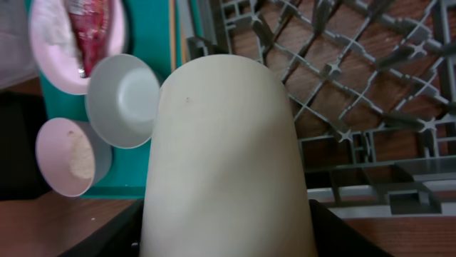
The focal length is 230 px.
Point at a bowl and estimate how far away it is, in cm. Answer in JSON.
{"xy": [122, 97], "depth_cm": 34.0}
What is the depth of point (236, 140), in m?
0.077
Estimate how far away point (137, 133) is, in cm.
33.1
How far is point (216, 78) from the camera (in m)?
0.092
